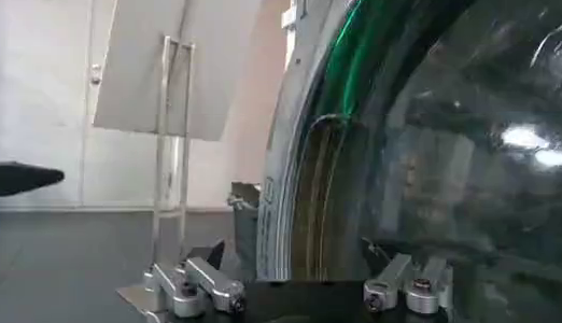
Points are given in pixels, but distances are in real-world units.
The vector from the spot at (36, 57) to the spot at (169, 22) has a length of 1.92 m.
Looking at the spot at (117, 292) and the spot at (36, 57), what sits nearer the lens is the spot at (117, 292).
From the spot at (46, 151) to the spot at (234, 124) it is 1.47 m.
The depth of the spot at (234, 124) is 3.21 m.
Measured from the camera, the closer of the spot at (118, 322) and the spot at (158, 110) is the spot at (118, 322).
By my estimate, the spot at (46, 151) is 2.62 m from the camera.
The range from the camera to the spot at (169, 22) is 1.35 m.
